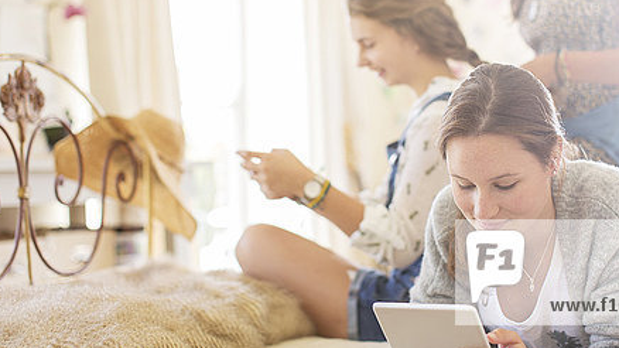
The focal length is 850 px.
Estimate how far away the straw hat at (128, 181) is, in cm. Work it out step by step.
Edges: (53, 151), (197, 223)
True size ~ 33.7 cm
Apparent size = sqrt((197 - 53)**2 + (223 - 151)**2) = 161 px
Distance from the camera = focal length * true size / apparent size = 850 * 33.7 / 161 = 177.9 cm
